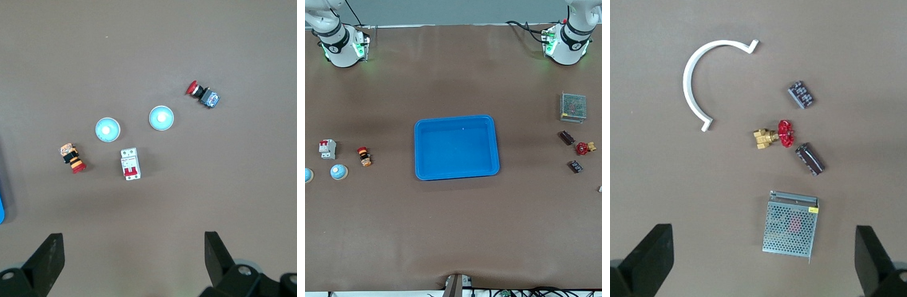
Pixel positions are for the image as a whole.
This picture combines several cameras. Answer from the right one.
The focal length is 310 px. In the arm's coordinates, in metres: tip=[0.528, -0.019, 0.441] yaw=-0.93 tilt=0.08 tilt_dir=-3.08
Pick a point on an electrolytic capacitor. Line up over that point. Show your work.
Electrolytic capacitor: at (809, 159)
Where the gripper would land: (787, 124)
Error right in the image ~ 0.041 m
Error up in the image ~ -0.068 m
Image right, in the arm's axes = (cos(yaw), sin(yaw)) = (cos(-0.93), sin(-0.93)) = (0.598, -0.802)
Image up, in the arm's axes = (-sin(yaw), cos(yaw)) = (0.802, 0.598)
Move = error right * image right + error up * image up = 0.041 * (0.598, -0.802) + (-0.068) * (0.802, 0.598) = (-0.030, -0.074) m
New position = tip + move = (0.528, -0.019) + (-0.030, -0.074) = (0.498, -0.093) m
Distance to move = sqrt((-0.030)**2 + (-0.074)**2) = 0.080 m
Already lined up (within 0.02 m)? 0.080 >= 0.02, so no
